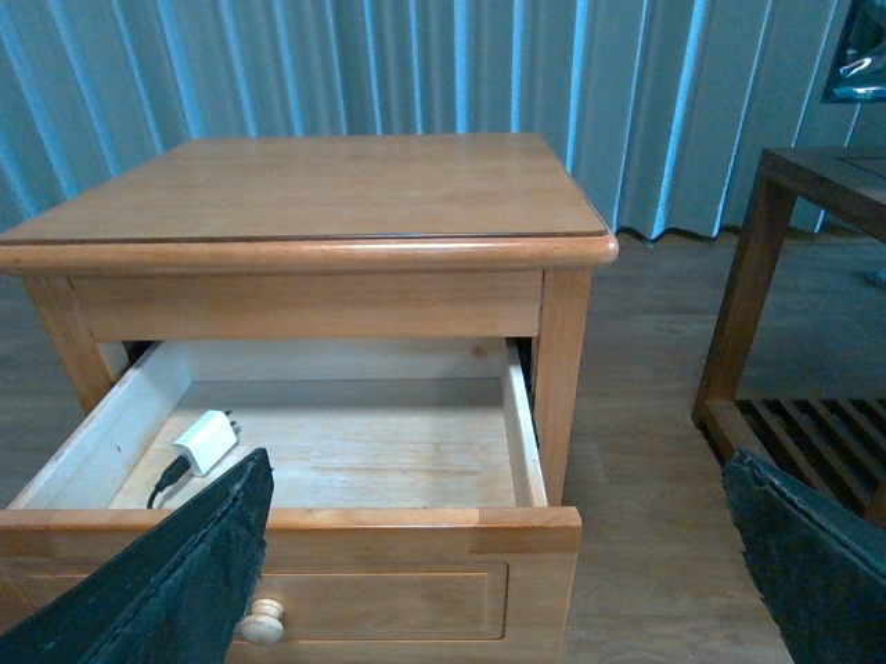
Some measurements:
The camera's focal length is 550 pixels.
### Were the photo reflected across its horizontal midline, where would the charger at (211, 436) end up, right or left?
left

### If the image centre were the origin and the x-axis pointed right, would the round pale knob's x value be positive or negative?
negative

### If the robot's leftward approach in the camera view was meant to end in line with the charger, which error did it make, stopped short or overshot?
stopped short

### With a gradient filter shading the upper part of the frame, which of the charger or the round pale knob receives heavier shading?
the charger

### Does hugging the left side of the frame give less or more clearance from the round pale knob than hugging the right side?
less

